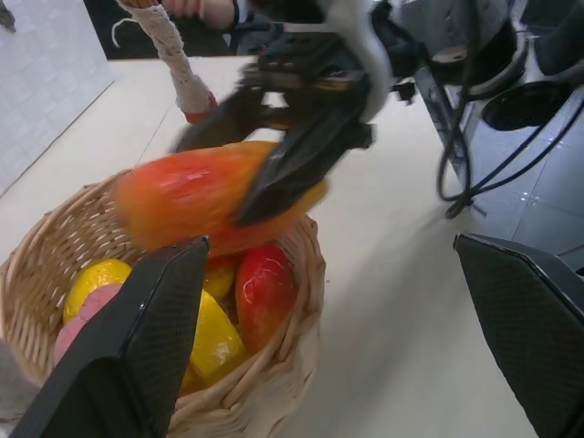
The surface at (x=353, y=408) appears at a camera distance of 226 millimetres.
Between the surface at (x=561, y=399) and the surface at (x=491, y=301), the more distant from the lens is the surface at (x=491, y=301).
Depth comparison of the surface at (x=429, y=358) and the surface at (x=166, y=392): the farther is the surface at (x=429, y=358).
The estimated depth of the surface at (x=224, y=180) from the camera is 132 millimetres.
